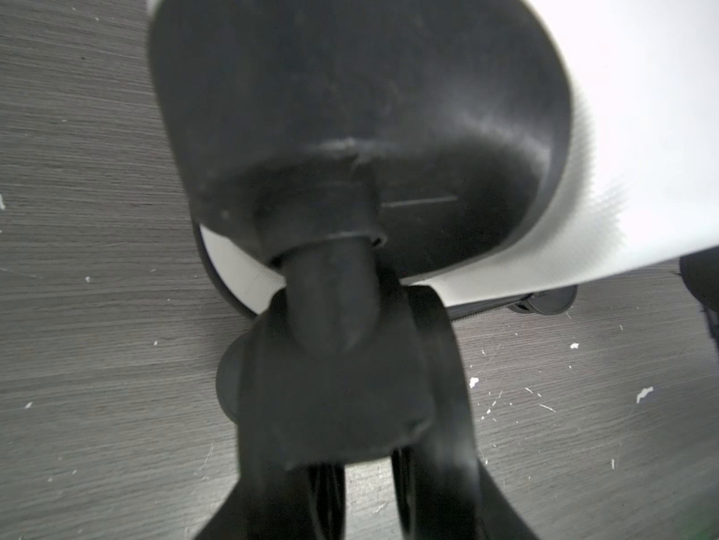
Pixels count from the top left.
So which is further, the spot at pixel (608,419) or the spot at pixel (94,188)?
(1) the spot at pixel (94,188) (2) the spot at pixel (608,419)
(2) the spot at pixel (608,419)
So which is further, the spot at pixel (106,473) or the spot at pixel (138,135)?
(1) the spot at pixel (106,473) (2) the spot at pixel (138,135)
(2) the spot at pixel (138,135)
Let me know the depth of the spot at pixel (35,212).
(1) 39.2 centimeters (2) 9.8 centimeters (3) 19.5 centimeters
(3) 19.5 centimeters
